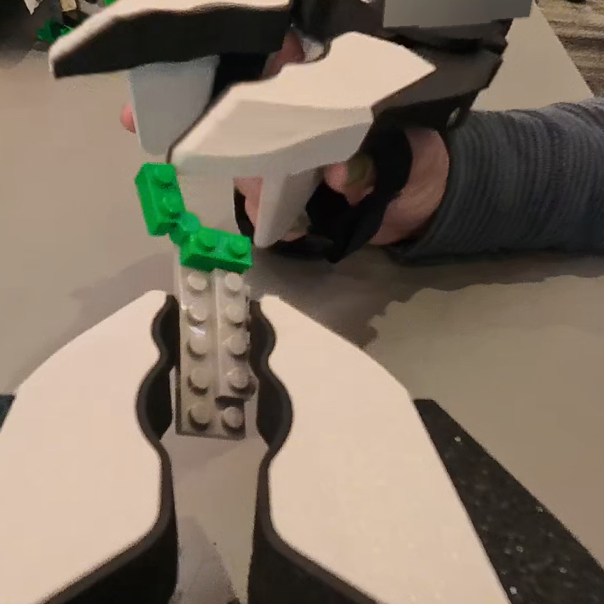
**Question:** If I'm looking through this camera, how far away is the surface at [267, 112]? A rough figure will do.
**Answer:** 6 inches

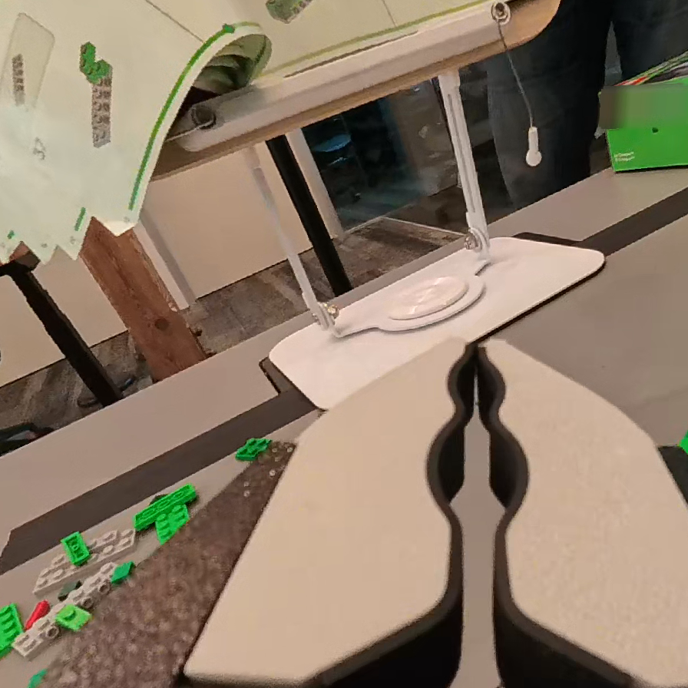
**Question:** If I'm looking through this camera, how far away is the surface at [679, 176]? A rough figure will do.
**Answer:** 20 inches

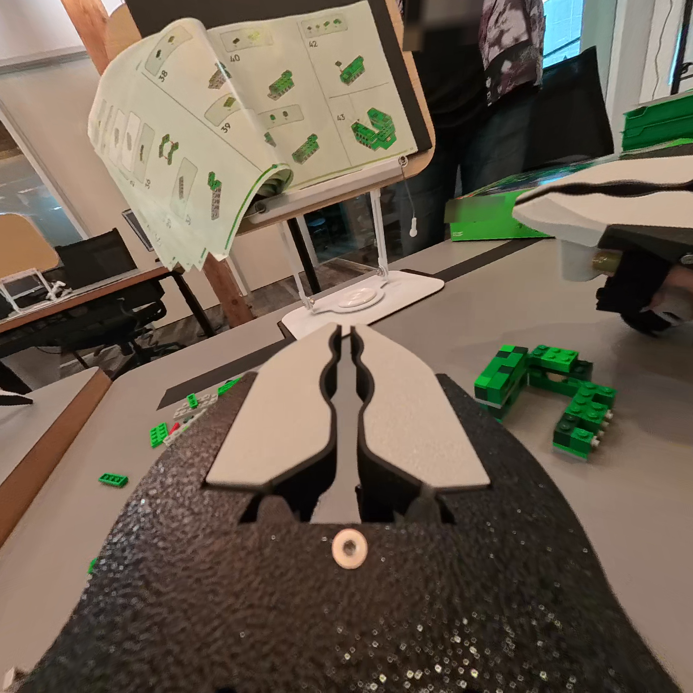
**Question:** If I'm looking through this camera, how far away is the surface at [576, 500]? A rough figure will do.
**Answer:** 6 inches

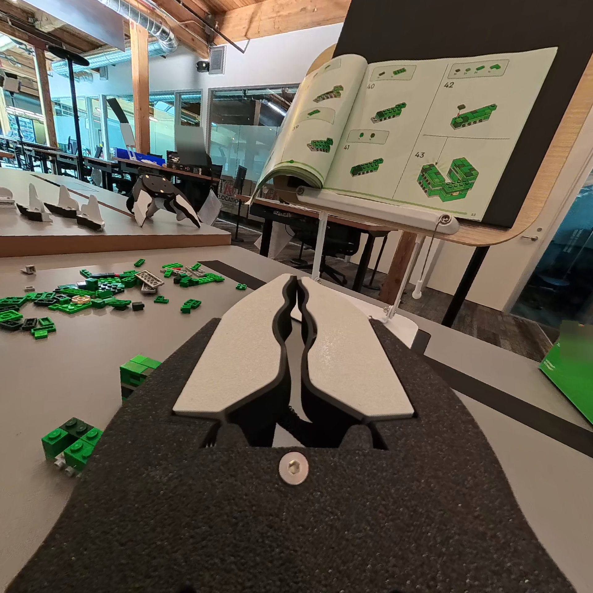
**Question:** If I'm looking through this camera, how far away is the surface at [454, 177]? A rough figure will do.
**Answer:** 11 inches

